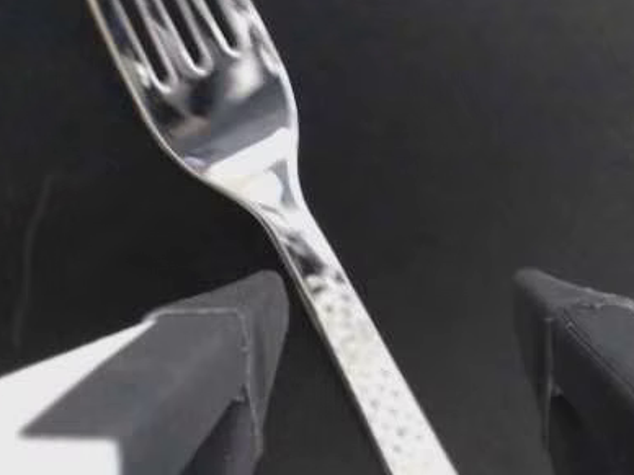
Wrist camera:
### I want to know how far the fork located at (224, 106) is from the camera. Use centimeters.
18.9 cm

